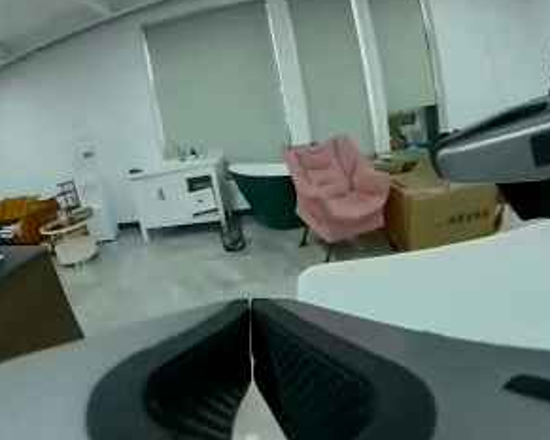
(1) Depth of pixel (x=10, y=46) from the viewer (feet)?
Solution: Close to 7.6 feet.
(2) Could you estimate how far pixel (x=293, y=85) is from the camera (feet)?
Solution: 9.6 feet, roughly.
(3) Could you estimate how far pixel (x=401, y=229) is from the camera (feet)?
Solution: 6.6 feet or so.
